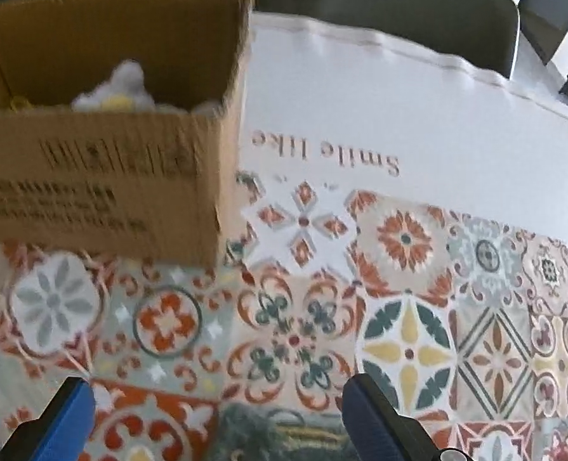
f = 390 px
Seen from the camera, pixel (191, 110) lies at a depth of 13in.
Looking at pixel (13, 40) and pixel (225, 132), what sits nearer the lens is pixel (225, 132).
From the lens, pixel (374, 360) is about 11in away.
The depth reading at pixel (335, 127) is 15in.
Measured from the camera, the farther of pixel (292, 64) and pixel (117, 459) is pixel (292, 64).
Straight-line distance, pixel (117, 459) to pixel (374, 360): 8in.
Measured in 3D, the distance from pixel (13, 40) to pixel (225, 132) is 9in.
